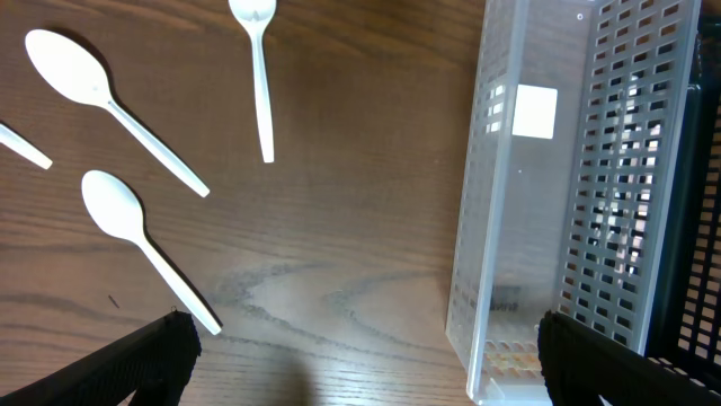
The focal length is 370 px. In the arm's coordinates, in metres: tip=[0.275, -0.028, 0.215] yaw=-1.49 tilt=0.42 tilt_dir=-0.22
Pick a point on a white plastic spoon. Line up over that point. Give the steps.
White plastic spoon: at (16, 142)
Spot straight below the gripper: (327, 227)
Error right in the image ≈ -0.243 m
Error up in the image ≈ 0.069 m
Image right, in the arm's axes = (cos(yaw), sin(yaw)) = (cos(-1.49), sin(-1.49)) = (0.081, -0.997)
Image up, in the arm's axes = (-sin(yaw), cos(yaw)) = (0.997, 0.081)
Move = error right * image right + error up * image up = -0.243 * (0.081, -0.997) + 0.069 * (0.997, 0.081) = (0.049, 0.248) m
New position = tip + move = (0.275, -0.028) + (0.049, 0.248) = (0.324, 0.220) m
Length of the move = sqrt(0.049^2 + 0.248^2) = 0.253 m
Lined up to begin with (within 0.02 m)? 0.253 >= 0.02, so no
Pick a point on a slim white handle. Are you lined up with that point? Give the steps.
Slim white handle: at (151, 142)
Spot straight below the gripper: (327, 227)
Error right in the image ≈ -0.144 m
Error up in the image ≈ 0.071 m
Image right, in the arm's axes = (cos(yaw), sin(yaw)) = (cos(-1.49), sin(-1.49)) = (0.081, -0.997)
Image up, in the arm's axes = (-sin(yaw), cos(yaw)) = (0.997, 0.081)
Move = error right * image right + error up * image up = -0.144 * (0.081, -0.997) + 0.071 * (0.997, 0.081) = (0.059, 0.149) m
New position = tip + move = (0.275, -0.028) + (0.059, 0.149) = (0.334, 0.121) m
Length of the move = sqrt(0.059^2 + 0.149^2) = 0.160 m
Lined up (within 0.02 m)? 0.160 >= 0.02, so no
